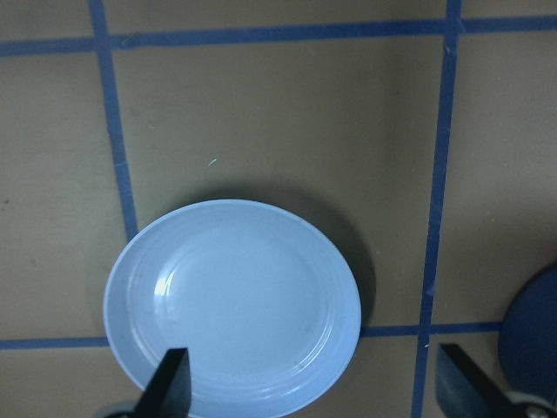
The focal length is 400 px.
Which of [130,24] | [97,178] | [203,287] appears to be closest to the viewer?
[130,24]

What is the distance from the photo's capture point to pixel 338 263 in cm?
30.5

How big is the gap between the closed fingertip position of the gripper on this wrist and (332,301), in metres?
0.173

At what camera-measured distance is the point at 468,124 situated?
293 mm

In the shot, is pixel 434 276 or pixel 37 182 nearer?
pixel 37 182

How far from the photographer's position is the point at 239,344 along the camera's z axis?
347 millimetres

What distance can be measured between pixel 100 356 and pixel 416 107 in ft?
1.098

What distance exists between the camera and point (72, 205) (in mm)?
311

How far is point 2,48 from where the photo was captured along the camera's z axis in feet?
0.902

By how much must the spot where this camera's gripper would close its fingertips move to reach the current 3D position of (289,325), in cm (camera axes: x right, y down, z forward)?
(-0.6, 4.1, 18.1)

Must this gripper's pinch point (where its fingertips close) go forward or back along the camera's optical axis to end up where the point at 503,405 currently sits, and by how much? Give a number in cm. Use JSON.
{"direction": "back", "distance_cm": 5.0}

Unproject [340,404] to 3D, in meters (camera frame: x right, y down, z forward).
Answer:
(0.053, 0.183, 0.371)

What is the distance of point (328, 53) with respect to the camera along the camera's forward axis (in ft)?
0.909

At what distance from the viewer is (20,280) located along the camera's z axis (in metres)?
0.331

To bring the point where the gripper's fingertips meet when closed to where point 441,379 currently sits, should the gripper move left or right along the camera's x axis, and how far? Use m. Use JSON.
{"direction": "right", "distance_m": 0.045}

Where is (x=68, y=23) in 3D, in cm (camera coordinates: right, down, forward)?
(-14.6, -12.3, 27.0)

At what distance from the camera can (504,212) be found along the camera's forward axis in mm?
314

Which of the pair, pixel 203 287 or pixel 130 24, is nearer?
pixel 130 24

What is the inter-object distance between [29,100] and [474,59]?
31.6 cm

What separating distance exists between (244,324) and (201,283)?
0.052 metres

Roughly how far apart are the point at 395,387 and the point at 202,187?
0.250m

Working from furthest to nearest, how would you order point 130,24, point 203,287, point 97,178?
point 203,287
point 97,178
point 130,24

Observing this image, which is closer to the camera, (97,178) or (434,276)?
(97,178)

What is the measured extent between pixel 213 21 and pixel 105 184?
0.471ft

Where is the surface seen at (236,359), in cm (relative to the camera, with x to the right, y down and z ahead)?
(-4.1, 13.4, 35.1)

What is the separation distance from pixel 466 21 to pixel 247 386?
33.5cm

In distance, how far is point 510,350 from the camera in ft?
1.111
